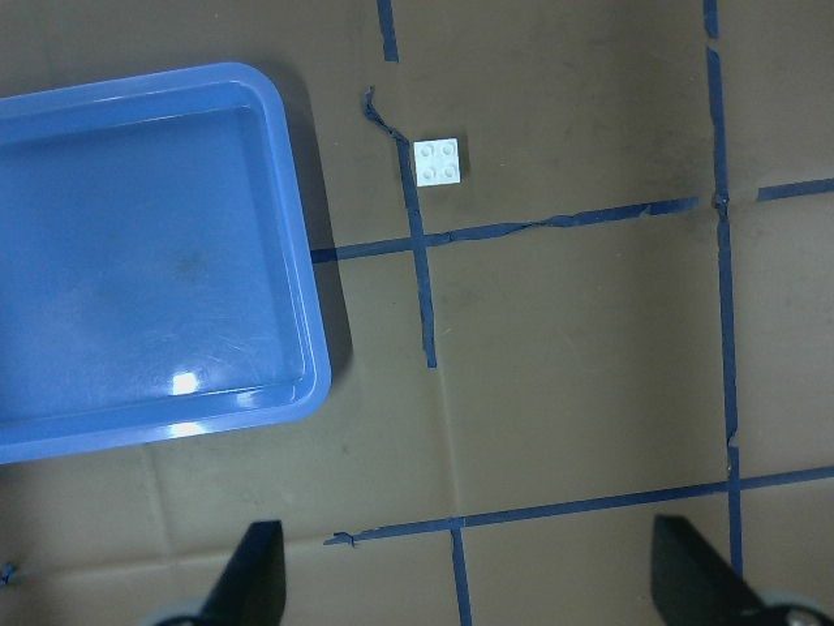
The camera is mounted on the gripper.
Tell me if the white block is wider than 2 centimeters.
(1) No
(2) Yes
(2) Yes
